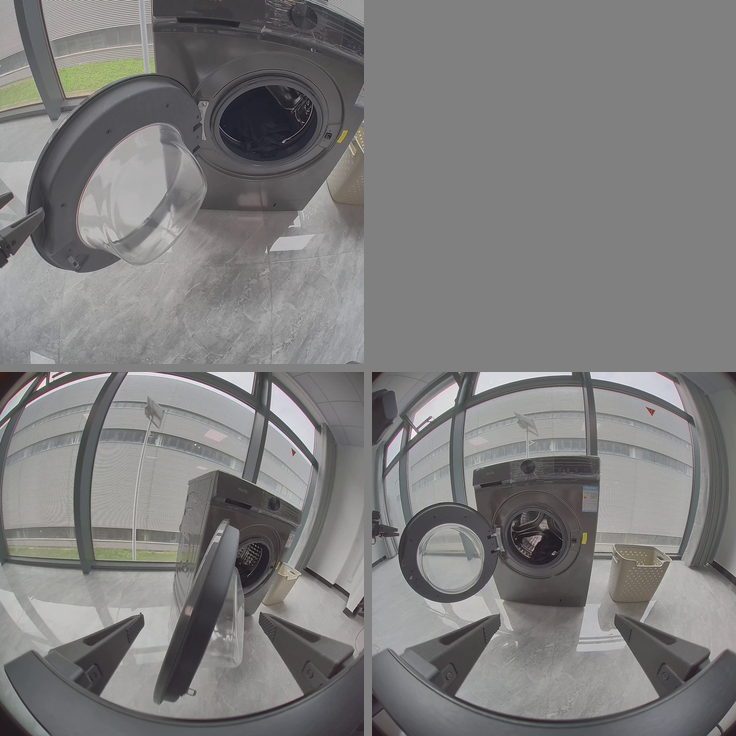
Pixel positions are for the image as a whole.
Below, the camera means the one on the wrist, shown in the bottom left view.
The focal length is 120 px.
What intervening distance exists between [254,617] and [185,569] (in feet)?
2.339

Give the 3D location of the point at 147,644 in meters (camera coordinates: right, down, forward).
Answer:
(-0.198, 0.491, 0.574)

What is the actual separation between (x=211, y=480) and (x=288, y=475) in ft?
5.412

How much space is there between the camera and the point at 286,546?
551mm

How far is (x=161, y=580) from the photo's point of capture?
110.9 centimetres

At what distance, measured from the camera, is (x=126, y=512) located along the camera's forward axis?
102.0cm

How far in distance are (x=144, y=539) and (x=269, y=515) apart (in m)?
1.031

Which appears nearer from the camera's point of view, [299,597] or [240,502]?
[240,502]

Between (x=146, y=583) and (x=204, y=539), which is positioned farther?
(x=146, y=583)

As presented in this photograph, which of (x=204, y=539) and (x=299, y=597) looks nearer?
(x=204, y=539)

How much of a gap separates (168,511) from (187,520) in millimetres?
530

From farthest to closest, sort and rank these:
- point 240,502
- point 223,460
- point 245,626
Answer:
point 223,460
point 245,626
point 240,502

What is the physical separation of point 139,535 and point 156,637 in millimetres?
859

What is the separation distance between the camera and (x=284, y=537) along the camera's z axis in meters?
0.515

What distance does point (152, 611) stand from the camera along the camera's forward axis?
79.0 cm

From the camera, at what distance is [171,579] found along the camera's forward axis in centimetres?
114.6

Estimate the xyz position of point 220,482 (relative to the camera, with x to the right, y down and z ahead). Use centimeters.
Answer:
(11.9, -23.1, 34.9)

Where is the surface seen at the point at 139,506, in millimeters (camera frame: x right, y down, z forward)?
(-373, -406, 1022)

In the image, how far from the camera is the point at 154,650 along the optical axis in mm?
549

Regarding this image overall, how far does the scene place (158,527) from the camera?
114.0cm

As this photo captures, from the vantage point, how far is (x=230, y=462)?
97.5 cm

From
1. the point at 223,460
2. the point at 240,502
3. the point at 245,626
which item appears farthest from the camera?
the point at 223,460

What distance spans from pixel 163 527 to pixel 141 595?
0.630 m
